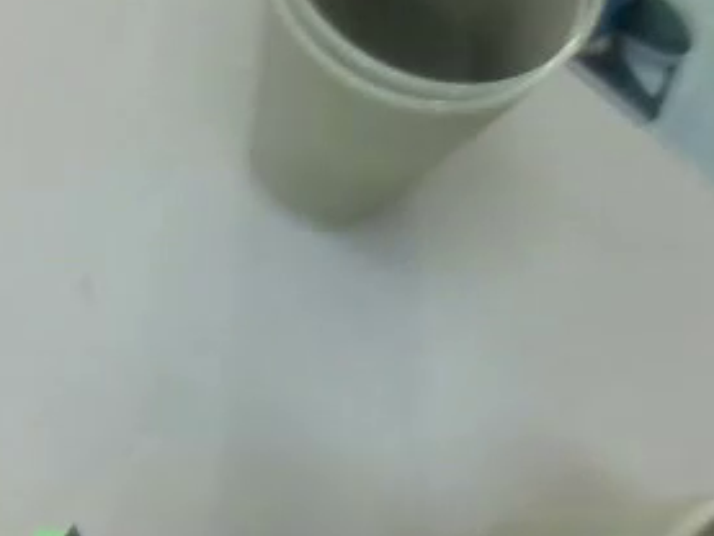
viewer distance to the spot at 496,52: 0.279m
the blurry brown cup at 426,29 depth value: 0.294m
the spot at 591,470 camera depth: 0.367m
